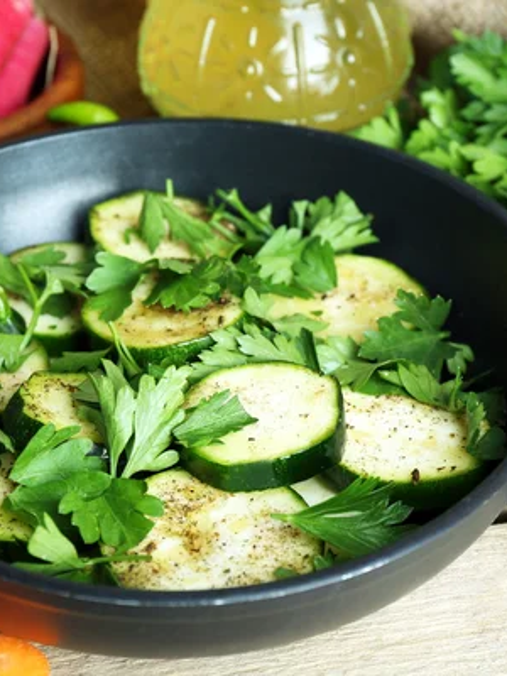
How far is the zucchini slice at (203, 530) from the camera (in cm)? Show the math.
Edge pixels: (130, 550), (314, 560)
Actual size ≈ 4.9 cm
Size in the image = √((314 − 130)² + (560 − 550)²) = 184 px
Focal length ≈ 2090 px
Distance = focal length × actual size / size in the image = 2090 × 4.9 / 184 = 55.7 cm
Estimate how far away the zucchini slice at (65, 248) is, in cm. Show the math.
Edge pixels: (10, 254), (87, 254)
Actual size ≈ 2.5 cm
Size in the image = 87 − 10 = 77 px
Distance = focal length × actual size / size in the image = 2090 × 2.5 / 77 = 67.9 cm
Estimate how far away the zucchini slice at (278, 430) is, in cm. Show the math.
Edge pixels: (185, 406), (343, 406)
Actual size ≈ 4.4 cm
Size in the image = 343 − 185 = 158 px
Distance = focal length × actual size / size in the image = 2090 × 4.4 / 158 = 58.2 cm
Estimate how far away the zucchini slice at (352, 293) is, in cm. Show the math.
Edge pixels: (269, 313), (423, 291)
Actual size ≈ 4.9 cm
Size in the image = √((423 − 269)² + (313 − 291)²) = 156 px
Distance = focal length × actual size / size in the image = 2090 × 4.9 / 156 = 65.6 cm
